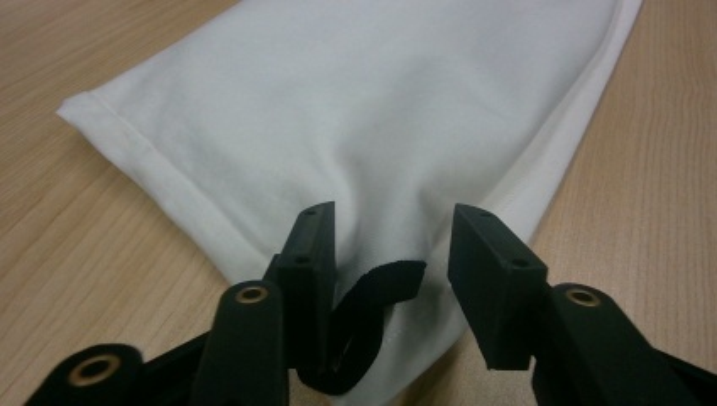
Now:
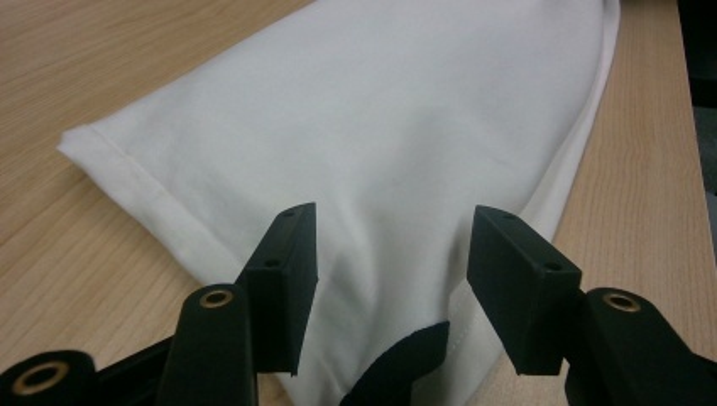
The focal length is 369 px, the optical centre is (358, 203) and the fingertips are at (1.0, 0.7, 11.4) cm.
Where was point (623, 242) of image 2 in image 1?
[686, 187]
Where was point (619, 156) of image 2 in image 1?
[676, 96]
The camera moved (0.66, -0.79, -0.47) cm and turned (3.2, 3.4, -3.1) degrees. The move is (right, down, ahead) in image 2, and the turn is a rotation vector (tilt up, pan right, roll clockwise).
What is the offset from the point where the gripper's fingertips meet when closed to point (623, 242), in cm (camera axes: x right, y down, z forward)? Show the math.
In image 1: (686, 187)
Lens distortion: small
Corrected for the turn = (686, 187) rotated by (-3.2, -3.4, 3.1) degrees = (649, 224)
Disparity in x = 649 − 623 = 26 px
Pixels from centre = 649 − 358 = 291 px
Depth = (focal length × move right − pixels from centre × move ahead) ÷ disparity = (369 × 0.66 − 291 × (-0.47)) ÷ 26 = (243.54 − (-136.77)) ÷ 26 = 380.31 ÷ 26 = 14.6 cm
Right of the camera = (x − centre x) × depth ÷ focal length = (623 − 358) × 14.6 ÷ 369 = 10.5 cm
Down from the camera = (y − centre y) × depth ÷ focal length = (242 − 203) × 14.6 ÷ 369 = 1.5 cm
Offset = (right, down, depth) − fingertips = (10.5, 1.5, 14.6) − (1.0, 0.7, 11.4) = (9.5, 0.8, 3.2) cm
Would closing now pinch that exact spot? no
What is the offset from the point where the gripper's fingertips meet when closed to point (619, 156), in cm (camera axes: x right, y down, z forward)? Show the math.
In image 1: (676, 96)
Lens distortion: small
Corrected for the turn = (676, 96) rotated by (-3.2, -3.4, 3.1) degrees = (640, 138)
Disparity in x = 640 − 619 = 21 px
Pixels from centre = 640 − 358 = 282 px
Depth = (focal length × move right − pixels from centre × move ahead) ÷ disparity = (369 × 0.66 − 282 × (-0.47)) ÷ 21 = (243.54 − (-132.54)) ÷ 21 = 376.08 ÷ 21 = 17.9 cm
Right of the camera ≈ 12.8 cm
Down from the camera ≈ -2.3 cm
Offset = (right, down, depth) − fingertips = (12.8, -2.3, 17.9) − (1.0, 0.7, 11.4) = (11.8, -3.0, 6.5) cm
Would closing now pinch that exact spot? no
